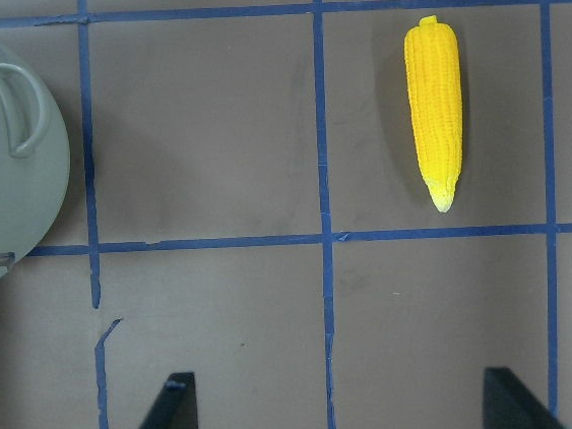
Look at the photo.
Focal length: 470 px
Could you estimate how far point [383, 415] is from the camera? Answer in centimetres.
Maybe 50.1 cm.
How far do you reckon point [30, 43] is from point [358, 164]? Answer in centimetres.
Just about 35.8 cm.
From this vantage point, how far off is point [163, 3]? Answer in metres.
Roughly 0.482 m.
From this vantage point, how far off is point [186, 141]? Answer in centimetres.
49.0 cm from the camera.
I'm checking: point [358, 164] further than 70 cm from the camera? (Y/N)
N
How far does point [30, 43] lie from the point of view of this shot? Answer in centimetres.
Close to 48.8 cm.
